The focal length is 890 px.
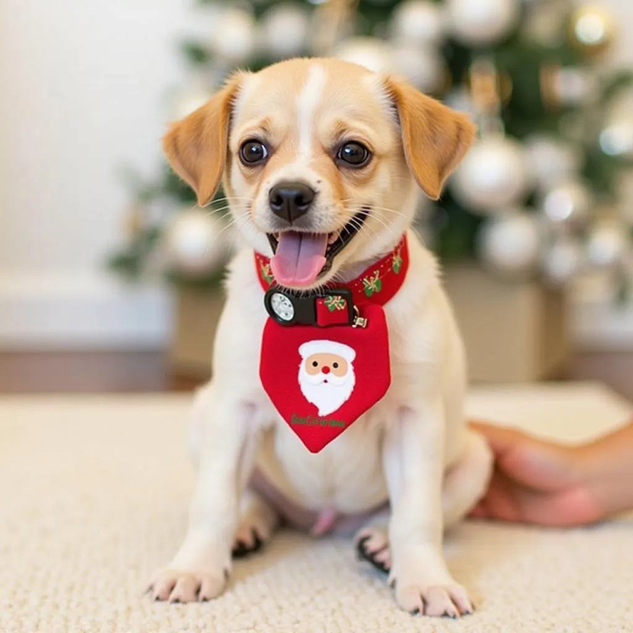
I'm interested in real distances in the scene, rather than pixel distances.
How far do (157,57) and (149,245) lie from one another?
33.5 inches

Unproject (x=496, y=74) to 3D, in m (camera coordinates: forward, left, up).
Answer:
(2.87, -0.58, 0.78)

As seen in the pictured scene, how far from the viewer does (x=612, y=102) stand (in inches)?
129

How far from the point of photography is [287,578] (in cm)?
132

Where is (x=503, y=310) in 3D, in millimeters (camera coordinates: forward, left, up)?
(2975, -628, 22)

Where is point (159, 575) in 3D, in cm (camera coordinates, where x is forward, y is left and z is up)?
(124, 22, -36)

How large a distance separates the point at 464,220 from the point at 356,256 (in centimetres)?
175

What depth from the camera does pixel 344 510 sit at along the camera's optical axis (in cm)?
143

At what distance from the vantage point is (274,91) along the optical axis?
4.14 ft

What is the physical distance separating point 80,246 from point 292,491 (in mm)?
2572

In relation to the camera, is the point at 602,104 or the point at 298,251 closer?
the point at 298,251

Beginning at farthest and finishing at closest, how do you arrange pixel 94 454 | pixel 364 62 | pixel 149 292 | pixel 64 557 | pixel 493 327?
pixel 149 292 > pixel 493 327 > pixel 364 62 > pixel 94 454 > pixel 64 557

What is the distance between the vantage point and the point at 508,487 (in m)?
1.62

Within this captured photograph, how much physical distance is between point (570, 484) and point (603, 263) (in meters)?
1.54

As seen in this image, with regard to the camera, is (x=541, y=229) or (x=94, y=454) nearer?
(x=94, y=454)

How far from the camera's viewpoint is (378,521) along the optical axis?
143 cm

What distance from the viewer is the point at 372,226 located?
1.26 meters

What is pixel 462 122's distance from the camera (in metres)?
1.33

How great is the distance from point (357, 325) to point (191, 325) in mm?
2083

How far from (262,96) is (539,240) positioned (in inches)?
69.3

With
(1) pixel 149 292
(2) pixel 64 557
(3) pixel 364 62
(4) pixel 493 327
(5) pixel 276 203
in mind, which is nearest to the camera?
(5) pixel 276 203

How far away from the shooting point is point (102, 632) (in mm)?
1125

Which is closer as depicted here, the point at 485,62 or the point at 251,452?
the point at 251,452
